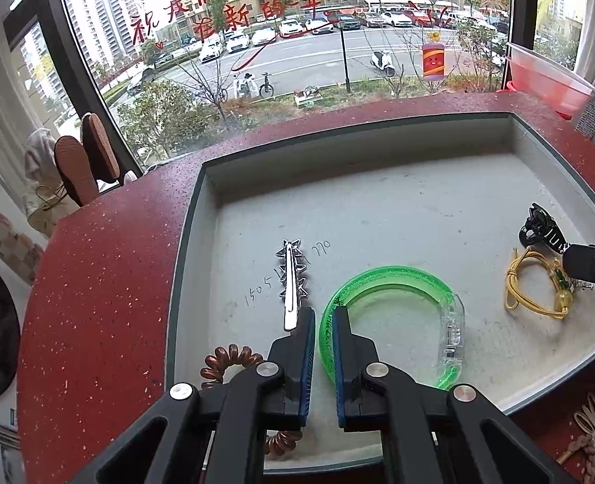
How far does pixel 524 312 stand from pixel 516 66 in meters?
1.00

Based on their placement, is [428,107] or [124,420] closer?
[124,420]

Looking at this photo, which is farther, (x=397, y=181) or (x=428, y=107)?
(x=428, y=107)

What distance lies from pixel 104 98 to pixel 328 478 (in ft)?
4.00

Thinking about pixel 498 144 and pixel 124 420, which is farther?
pixel 498 144

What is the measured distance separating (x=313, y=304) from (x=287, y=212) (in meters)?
0.08

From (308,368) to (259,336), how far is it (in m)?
0.07

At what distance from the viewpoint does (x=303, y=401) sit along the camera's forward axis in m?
0.07

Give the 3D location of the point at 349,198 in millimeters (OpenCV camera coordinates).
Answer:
(38, -32, 201)

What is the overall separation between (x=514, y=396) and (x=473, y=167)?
7.20 inches

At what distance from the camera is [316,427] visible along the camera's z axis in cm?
11.4

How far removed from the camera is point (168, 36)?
2.214 ft

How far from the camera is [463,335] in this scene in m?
0.12

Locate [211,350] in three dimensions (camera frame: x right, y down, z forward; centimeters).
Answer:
(-5.1, 6.3, 15.1)

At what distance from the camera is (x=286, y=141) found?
21.1 centimetres

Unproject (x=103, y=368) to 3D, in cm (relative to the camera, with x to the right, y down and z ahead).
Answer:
(-15.0, 9.4, 15.8)

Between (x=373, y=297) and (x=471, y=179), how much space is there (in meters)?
0.13

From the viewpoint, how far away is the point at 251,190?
227 mm

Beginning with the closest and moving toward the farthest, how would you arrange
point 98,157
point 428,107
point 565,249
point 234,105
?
point 565,249 → point 428,107 → point 98,157 → point 234,105

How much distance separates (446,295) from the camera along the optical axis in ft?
0.42

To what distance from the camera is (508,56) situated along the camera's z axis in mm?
661

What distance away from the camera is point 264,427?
0.07 metres

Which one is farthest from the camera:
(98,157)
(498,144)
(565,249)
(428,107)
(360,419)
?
(98,157)
